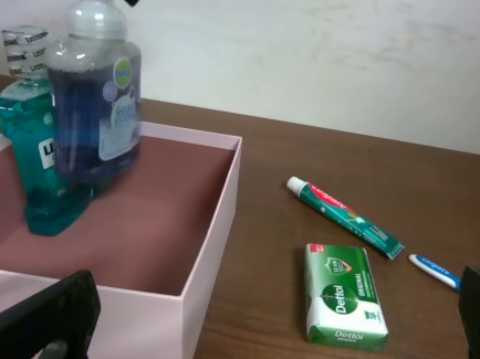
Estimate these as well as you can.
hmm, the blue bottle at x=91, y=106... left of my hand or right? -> left
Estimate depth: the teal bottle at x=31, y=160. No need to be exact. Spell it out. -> twenty-eight centimetres
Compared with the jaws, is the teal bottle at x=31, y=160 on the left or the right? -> left
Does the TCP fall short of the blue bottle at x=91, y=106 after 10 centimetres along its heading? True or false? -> true
